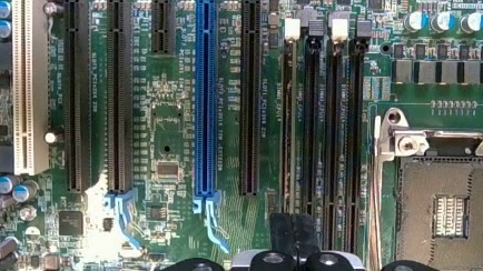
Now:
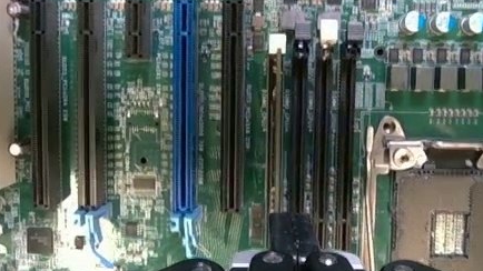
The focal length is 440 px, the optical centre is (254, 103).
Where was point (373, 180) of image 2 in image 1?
[379, 166]
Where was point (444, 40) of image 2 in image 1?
[445, 37]
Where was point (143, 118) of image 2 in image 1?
[166, 109]
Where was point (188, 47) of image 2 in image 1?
[210, 43]
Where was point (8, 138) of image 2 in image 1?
[43, 127]
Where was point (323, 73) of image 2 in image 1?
[333, 68]
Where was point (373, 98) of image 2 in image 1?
[379, 90]
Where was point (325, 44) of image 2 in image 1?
[336, 41]
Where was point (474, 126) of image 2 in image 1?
[472, 116]
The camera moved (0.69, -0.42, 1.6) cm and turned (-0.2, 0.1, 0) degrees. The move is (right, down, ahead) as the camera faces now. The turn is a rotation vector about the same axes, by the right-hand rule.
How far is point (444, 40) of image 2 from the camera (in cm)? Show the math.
Match in image 1: (445, 37)
Lens distortion: small
Corrected for the turn = (445, 37) rotated by (0.2, -0.1, 0) degrees = (444, 35)
Parallax in y = 35 - 40 = -5 px, too small to triangulate
Depth ≈ 18.6 cm
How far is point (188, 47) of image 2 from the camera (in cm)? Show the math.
Match in image 1: (210, 43)
Lens distortion: small
Corrected for the turn = (210, 43) rotated by (0.2, -0.1, 0) degrees = (209, 41)
Parallax in x = 209 - 188 = 21 px
Pixels from centre = 209 - 254 = -45 px
Depth = (focal length × move right - pixels from centre × move ahead) / parallax = (440 × 0.69 - (-45) × 1.6) / 21 = (303.6 - (-72)) / 21 = 375.6 / 21 = 17.9 cm
